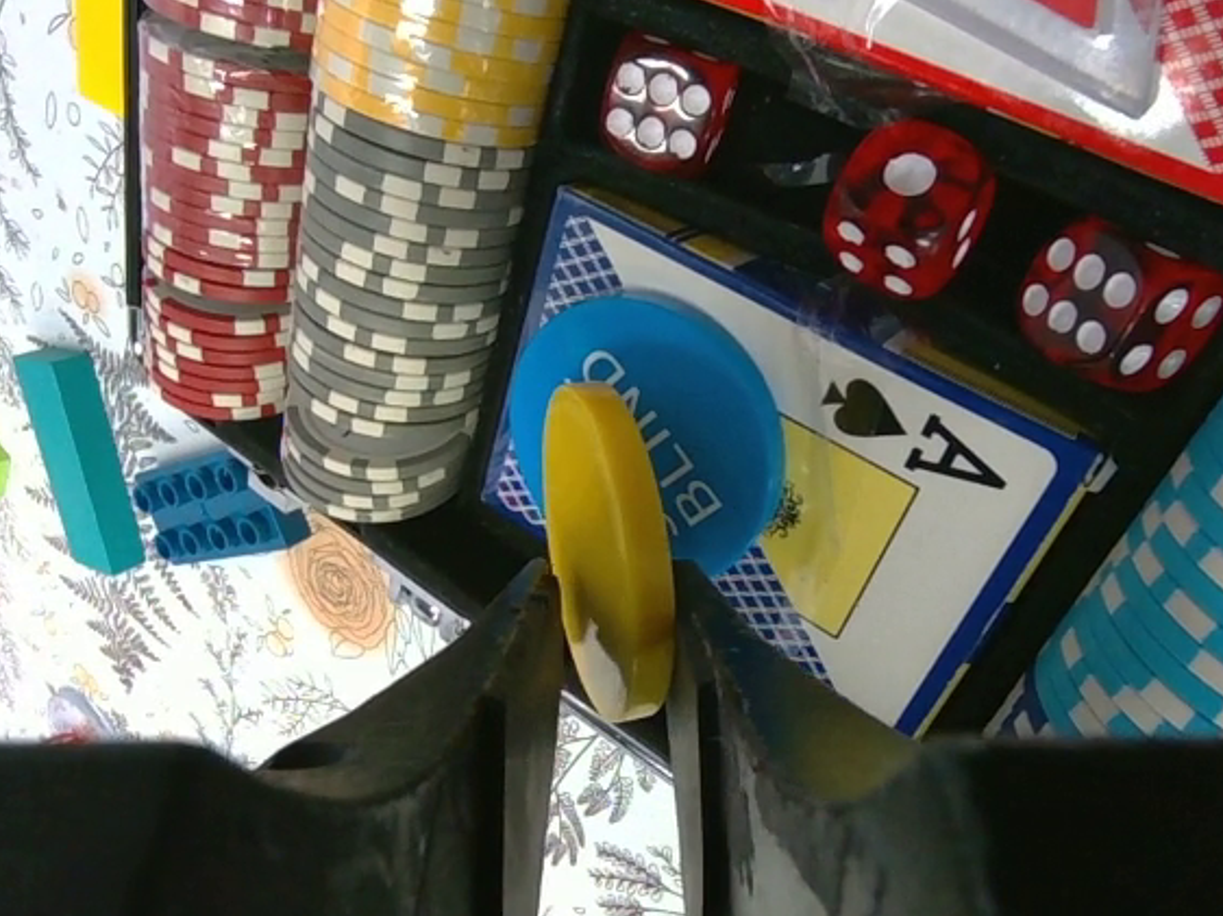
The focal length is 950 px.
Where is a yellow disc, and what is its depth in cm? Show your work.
Pixel: (603, 516)
Endpoints: (585, 384), (633, 718)
Size in pixels = sqrt((633 - 585)^2 + (718 - 384)^2) = 337 px
Real size ≈ 4.8 cm
Depth = focal length * real size / size in pixels = 950 * 4.8 / 337 = 13.5 cm
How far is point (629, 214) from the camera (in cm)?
14.9
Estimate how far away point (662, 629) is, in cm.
12.8
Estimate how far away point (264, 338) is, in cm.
19.1
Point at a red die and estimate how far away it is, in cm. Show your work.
Pixel: (1123, 305)
Endpoints: (1028, 270), (1203, 347)
Size in pixels = sqrt((1203 - 1028)^2 + (347 - 270)^2) = 191 px
Real size ≈ 2.3 cm
Depth = focal length * real size / size in pixels = 950 * 2.3 / 191 = 11.4 cm
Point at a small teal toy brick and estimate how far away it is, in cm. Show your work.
Pixel: (59, 386)
Endpoints: (48, 348), (116, 573)
Size in pixels = sqrt((116 - 48)^2 + (573 - 348)^2) = 235 px
Real size ≈ 7.8 cm
Depth = focal length * real size / size in pixels = 950 * 7.8 / 235 = 31.5 cm
